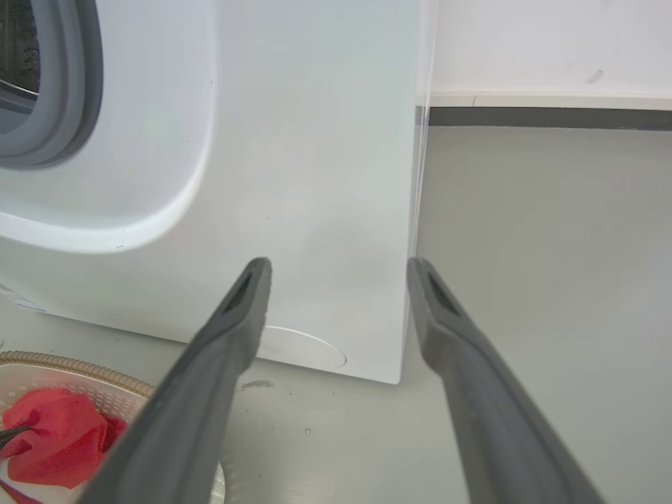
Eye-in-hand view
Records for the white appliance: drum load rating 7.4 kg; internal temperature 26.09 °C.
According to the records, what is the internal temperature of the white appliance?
The internal temperature of the white appliance is recorded as 26.09 °C.
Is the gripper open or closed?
Open
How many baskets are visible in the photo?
One basket
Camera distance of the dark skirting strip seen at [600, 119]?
655 mm.
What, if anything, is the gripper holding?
Nothing
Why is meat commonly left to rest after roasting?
Resting allows the juices to redistribute, so that less liquid is lost when the meat is carved.
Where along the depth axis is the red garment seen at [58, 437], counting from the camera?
332 mm.
